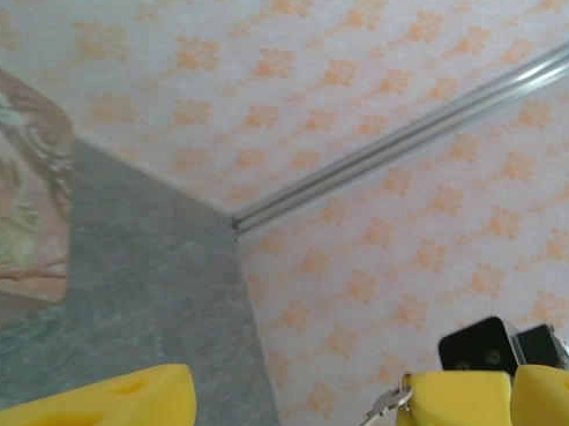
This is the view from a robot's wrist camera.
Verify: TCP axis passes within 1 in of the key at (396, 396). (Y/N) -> N.
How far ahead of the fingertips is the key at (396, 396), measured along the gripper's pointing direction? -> 41 mm.
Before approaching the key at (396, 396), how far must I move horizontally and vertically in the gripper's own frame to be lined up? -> Right: 15 mm, then down: 47 mm.
